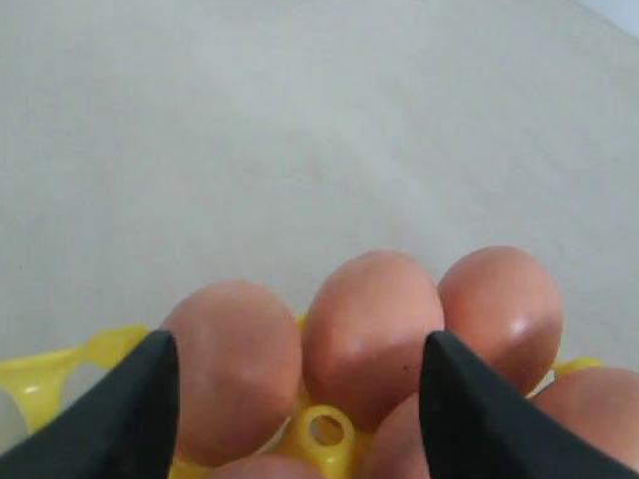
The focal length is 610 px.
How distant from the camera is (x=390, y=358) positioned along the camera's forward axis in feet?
0.55

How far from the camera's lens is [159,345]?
0.11 metres

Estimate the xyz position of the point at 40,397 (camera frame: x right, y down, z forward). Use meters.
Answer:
(-0.081, 0.046, 0.180)

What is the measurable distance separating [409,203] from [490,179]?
63mm

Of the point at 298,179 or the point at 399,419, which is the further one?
the point at 298,179

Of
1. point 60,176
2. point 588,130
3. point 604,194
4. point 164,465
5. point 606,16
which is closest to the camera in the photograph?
point 164,465

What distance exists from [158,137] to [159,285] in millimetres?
116

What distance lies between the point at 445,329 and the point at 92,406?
0.410ft

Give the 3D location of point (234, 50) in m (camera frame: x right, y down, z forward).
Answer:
(-0.063, -0.139, 0.444)

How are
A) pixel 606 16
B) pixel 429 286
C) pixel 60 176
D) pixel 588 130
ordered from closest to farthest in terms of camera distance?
pixel 429 286
pixel 60 176
pixel 588 130
pixel 606 16

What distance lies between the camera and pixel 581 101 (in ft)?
1.54

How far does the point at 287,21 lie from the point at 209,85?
0.14 metres

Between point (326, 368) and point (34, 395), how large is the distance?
0.09m

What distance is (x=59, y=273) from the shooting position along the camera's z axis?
25.7cm

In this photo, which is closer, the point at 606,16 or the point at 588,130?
the point at 588,130

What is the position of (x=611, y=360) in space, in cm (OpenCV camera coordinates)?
(12.5, 5.1, 27.0)

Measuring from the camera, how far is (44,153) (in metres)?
0.32

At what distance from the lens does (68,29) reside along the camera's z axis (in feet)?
1.40

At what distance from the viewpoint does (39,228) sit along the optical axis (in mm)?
275

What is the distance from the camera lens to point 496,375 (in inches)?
3.92

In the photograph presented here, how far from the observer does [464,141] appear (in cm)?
39.5

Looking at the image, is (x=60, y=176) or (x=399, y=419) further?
(x=60, y=176)

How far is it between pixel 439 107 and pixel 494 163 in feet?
0.22
